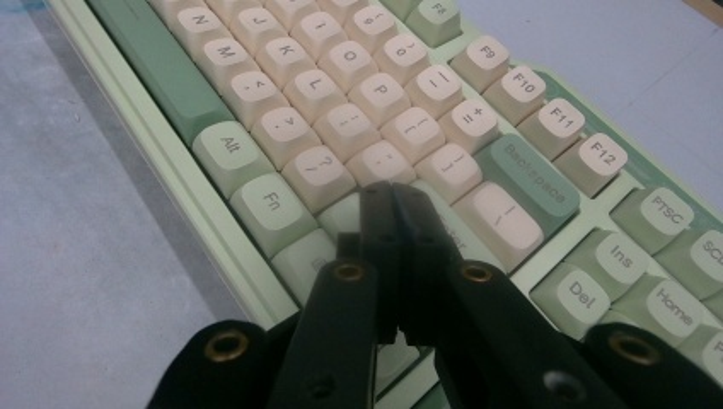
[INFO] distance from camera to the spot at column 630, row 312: 11.1 cm
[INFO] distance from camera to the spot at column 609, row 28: 24.6 cm
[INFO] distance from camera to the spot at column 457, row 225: 11.3 cm
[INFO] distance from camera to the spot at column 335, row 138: 12.2 cm
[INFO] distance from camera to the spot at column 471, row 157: 12.9 cm
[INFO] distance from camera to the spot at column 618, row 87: 21.6 cm
